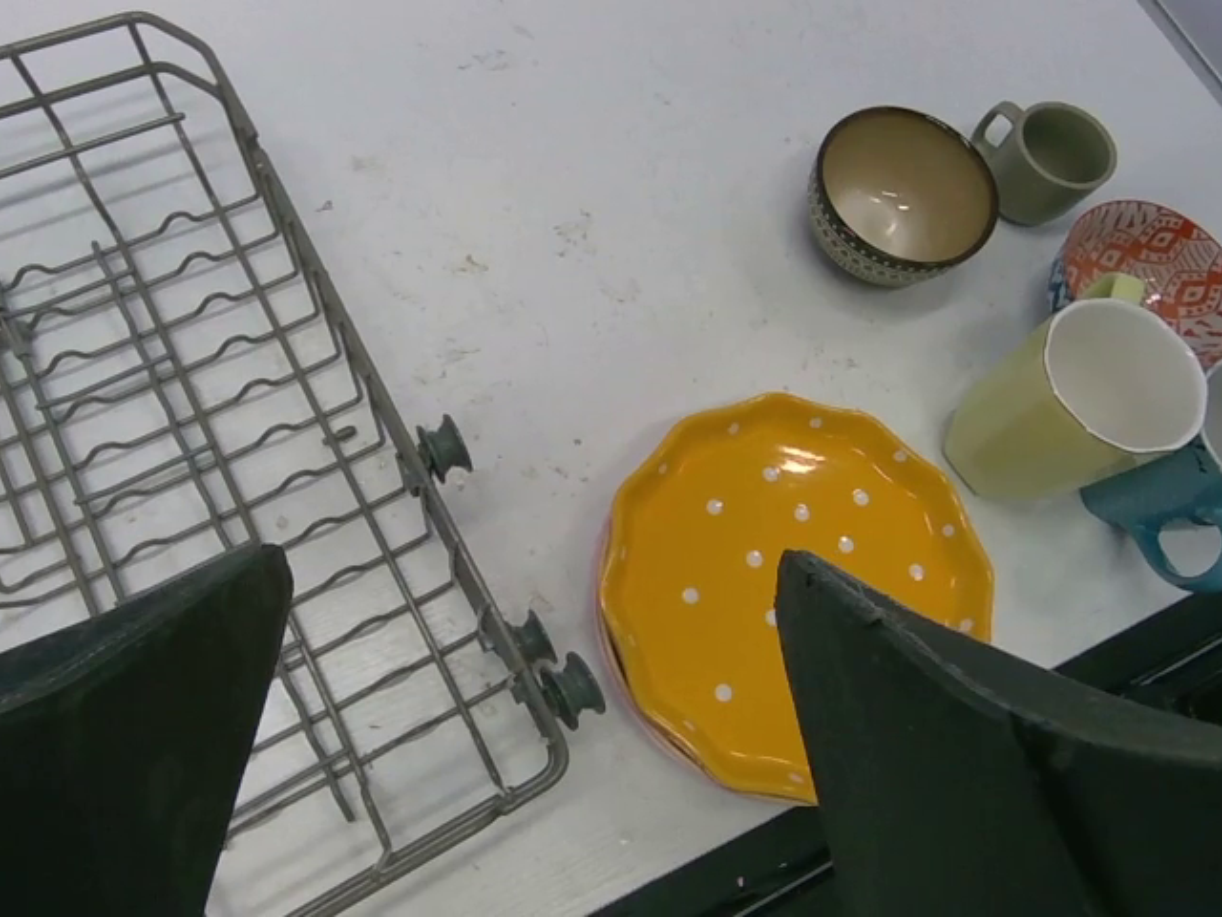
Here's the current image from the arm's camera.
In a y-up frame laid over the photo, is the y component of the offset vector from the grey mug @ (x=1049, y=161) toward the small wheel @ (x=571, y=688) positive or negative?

negative

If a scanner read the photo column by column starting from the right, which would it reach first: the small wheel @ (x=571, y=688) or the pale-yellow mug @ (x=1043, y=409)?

the pale-yellow mug

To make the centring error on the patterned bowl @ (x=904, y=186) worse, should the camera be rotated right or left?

left

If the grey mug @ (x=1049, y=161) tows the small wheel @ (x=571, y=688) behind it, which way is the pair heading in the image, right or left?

right

